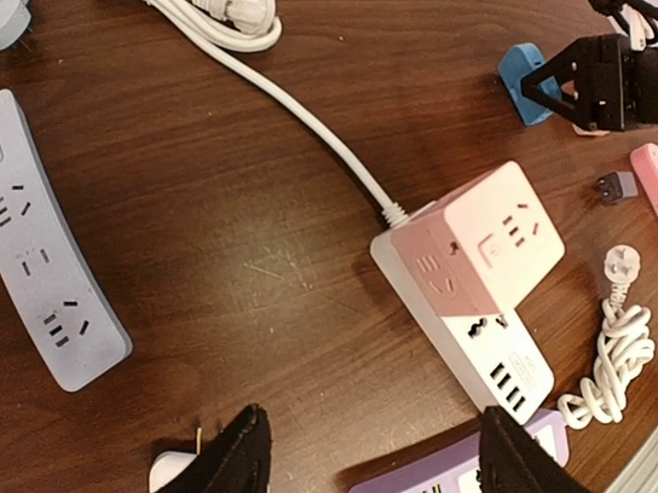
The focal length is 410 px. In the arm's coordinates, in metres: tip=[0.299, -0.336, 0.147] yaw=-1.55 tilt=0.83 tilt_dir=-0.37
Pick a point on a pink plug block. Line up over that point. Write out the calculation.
Pink plug block: at (479, 247)
Spot straight below the gripper: (281, 381)
Error right in the image ≈ 0.070 m
Error up in the image ≈ 0.065 m
Image right, in the arm's axes = (cos(yaw), sin(yaw)) = (cos(-1.55), sin(-1.55)) = (0.021, -1.000)
Image up, in the arm's axes = (-sin(yaw), cos(yaw)) = (1.000, 0.021)
Move = error right · image right + error up · image up = 0.070 · (0.021, -1.000) + 0.065 · (1.000, 0.021) = (0.066, -0.069) m
Target = tip + move = (0.299, -0.336) + (0.066, -0.069) = (0.365, -0.405) m
Length of the move = √(0.066² + (-0.069)²) = 0.095 m
Lined up before moving (within 0.02 m)? 0.095 ≥ 0.02, so no
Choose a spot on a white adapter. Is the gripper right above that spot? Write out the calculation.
White adapter: at (76, 331)
Spot straight below the gripper: (281, 381)
Error right in the image ≈ -0.110 m
Error up in the image ≈ 0.016 m
Image right, in the arm's axes = (cos(yaw), sin(yaw)) = (cos(-1.55), sin(-1.55)) = (0.021, -1.000)
Image up, in the arm's axes = (-sin(yaw), cos(yaw)) = (1.000, 0.021)
Move = error right · image right + error up · image up = -0.110 · (0.021, -1.000) + 0.016 · (1.000, 0.021) = (0.014, 0.110) m
Target = tip + move = (0.299, -0.336) + (0.014, 0.110) = (0.313, -0.226) m
Length of the move = √(0.014² + 0.110²) = 0.111 m
Lined up (within 0.02 m)? 0.111 ≥ 0.02, so no
